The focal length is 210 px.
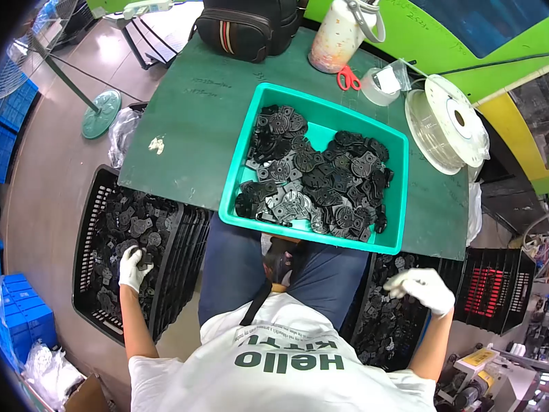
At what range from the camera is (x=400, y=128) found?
47.1 centimetres

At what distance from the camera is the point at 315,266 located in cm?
51.2

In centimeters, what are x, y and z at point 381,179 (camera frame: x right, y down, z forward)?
(22.5, -5.7, 40.7)

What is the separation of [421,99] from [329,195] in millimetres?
442

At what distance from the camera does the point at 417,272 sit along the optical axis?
295 millimetres

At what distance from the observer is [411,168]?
0.468 meters

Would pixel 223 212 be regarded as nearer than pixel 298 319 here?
Yes

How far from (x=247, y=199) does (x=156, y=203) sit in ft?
1.247

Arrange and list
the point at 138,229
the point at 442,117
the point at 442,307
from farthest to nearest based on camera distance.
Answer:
the point at 138,229 > the point at 442,117 > the point at 442,307

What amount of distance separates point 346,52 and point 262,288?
23.75 inches

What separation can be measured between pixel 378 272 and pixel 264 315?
1.446 feet

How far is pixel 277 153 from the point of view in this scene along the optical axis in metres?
0.374

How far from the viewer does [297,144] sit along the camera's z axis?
40.5cm

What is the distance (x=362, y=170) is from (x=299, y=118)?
166 mm

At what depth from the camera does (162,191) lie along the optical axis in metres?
0.378

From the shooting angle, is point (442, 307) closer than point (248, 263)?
Yes

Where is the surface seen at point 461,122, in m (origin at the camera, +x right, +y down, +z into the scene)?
(0.539, -0.252, 0.397)

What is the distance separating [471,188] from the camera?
98.4cm

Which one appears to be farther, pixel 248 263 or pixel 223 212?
pixel 248 263

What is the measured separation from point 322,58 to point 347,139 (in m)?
0.215

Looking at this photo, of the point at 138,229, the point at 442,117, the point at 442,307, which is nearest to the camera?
the point at 442,307

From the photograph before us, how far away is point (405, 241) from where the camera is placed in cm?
44.5

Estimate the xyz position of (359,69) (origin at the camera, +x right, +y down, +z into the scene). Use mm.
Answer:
(236, -396, 483)
